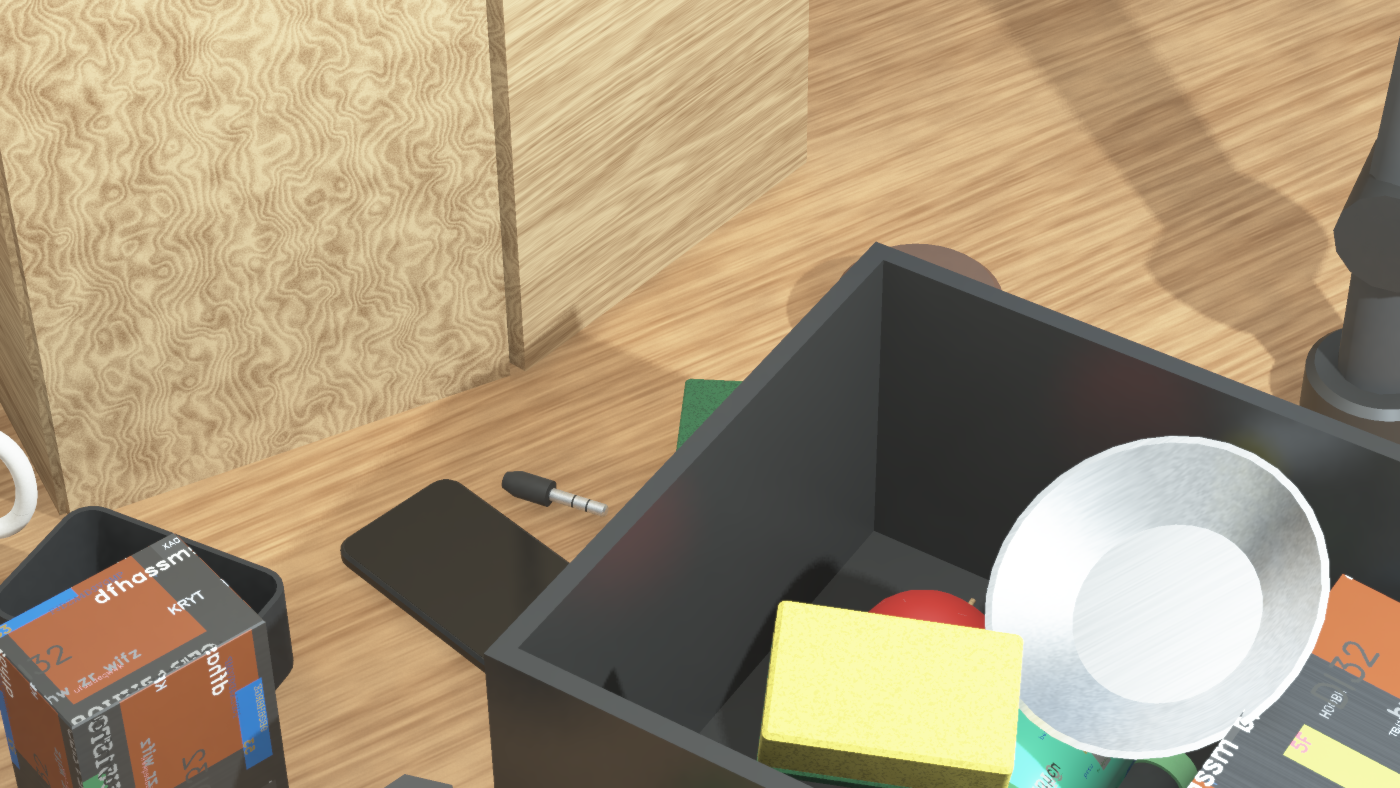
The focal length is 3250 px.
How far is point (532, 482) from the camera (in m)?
1.566
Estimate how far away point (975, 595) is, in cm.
152.0
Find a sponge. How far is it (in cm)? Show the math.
Location: (889, 701)
Edge pixels: (766, 686), (1016, 722)
Size in pixels = √((1016 − 766)² + (722 − 686)²) = 253 px
Real size ≈ 9.8 cm
Depth = focal length × real size ÷ size in pixels = 3250 × 9.8 ÷ 253 = 125.9 cm
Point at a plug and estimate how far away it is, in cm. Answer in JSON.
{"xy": [547, 493], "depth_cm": 156.5}
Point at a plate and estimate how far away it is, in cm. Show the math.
Location: (1160, 596)
Edge pixels: (1023, 653), (1320, 529)
Size in pixels = √((1320 − 1023)² + (653 − 529)²) = 322 px
Real size ≈ 13.0 cm
Depth = focal length × real size ÷ size in pixels = 3250 × 13.0 ÷ 322 = 131.2 cm
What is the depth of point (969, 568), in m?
1.530
